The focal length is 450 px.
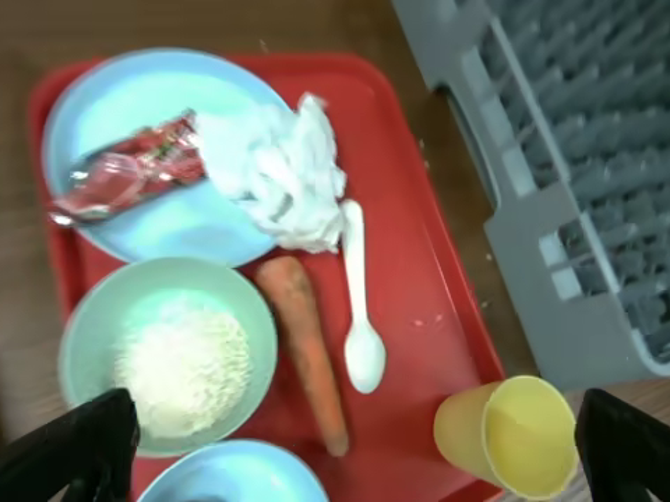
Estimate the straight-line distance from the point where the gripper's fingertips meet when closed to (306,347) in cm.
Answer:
23.0

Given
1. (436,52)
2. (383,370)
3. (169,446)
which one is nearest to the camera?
(169,446)

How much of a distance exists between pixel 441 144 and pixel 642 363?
26.2 centimetres

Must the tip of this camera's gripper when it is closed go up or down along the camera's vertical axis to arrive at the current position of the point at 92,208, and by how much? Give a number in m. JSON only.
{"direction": "up", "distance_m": 0.062}

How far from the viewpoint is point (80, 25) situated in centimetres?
38.0

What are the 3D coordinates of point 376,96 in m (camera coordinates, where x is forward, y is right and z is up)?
(0.442, 0.041, 0.151)

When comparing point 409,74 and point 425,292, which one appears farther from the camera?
point 409,74

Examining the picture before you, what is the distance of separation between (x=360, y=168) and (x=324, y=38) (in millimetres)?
148

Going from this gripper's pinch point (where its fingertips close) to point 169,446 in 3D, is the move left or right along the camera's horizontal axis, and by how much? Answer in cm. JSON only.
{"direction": "left", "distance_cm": 9.9}

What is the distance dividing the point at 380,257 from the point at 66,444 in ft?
1.071

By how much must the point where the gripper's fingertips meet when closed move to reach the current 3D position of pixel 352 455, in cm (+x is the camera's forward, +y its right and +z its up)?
(23.6, 0.9, -11.6)

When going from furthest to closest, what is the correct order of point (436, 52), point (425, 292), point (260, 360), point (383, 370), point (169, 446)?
point (436, 52) > point (425, 292) > point (383, 370) > point (260, 360) > point (169, 446)

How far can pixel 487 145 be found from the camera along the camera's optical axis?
41.5 centimetres

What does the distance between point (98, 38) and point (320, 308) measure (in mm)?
288

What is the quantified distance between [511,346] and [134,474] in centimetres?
31.2

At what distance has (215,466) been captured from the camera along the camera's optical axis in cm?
28.6

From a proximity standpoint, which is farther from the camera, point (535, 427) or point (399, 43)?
point (399, 43)

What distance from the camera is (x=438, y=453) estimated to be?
349 mm

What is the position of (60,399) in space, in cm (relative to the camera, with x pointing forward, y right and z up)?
(29.4, -17.3, -9.4)

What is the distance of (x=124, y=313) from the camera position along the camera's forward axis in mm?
304

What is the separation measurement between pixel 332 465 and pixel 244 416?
0.092m

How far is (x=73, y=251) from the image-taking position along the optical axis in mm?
317

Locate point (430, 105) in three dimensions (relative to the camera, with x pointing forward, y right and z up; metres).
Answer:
(0.467, 0.100, 0.152)

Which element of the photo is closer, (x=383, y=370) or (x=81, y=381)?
(x=81, y=381)

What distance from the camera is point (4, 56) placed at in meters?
0.354

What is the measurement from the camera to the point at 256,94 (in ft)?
1.261

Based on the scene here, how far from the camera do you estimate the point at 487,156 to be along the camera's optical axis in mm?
417
